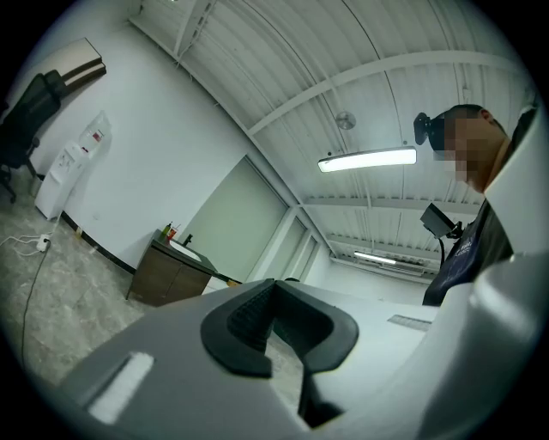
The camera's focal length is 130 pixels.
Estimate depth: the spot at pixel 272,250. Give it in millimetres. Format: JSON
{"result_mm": 2710}
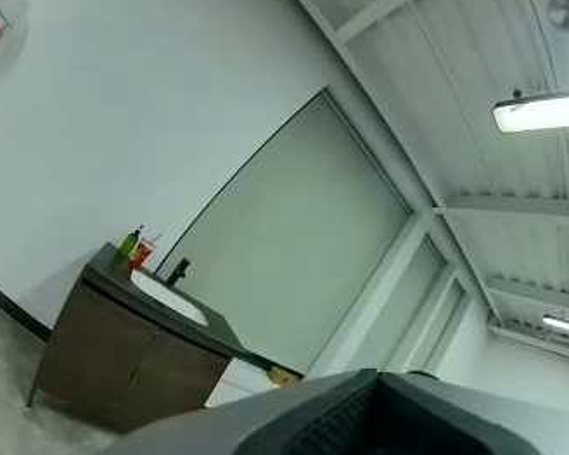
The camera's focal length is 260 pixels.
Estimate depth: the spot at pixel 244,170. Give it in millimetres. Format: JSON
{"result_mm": 1904}
